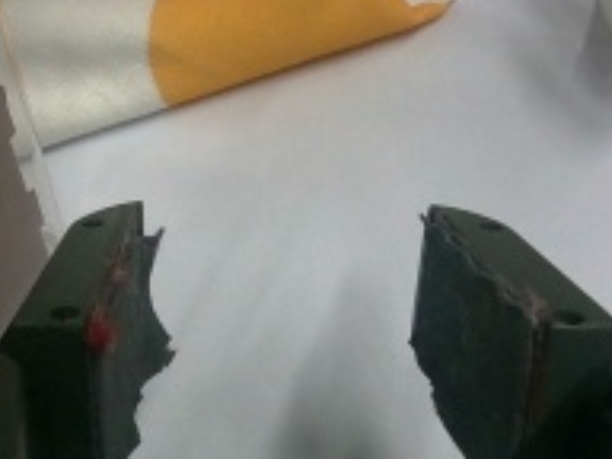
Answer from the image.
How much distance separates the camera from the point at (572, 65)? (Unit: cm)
About 19.6 centimeters.

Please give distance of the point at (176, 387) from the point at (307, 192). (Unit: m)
Straight line: 0.055 meters.

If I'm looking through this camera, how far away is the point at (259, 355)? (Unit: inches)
The depth is 5.2 inches.

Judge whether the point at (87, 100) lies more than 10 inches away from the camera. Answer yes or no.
no

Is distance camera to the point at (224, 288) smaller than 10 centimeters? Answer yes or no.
no

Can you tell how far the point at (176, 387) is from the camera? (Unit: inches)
It's about 4.9 inches away.

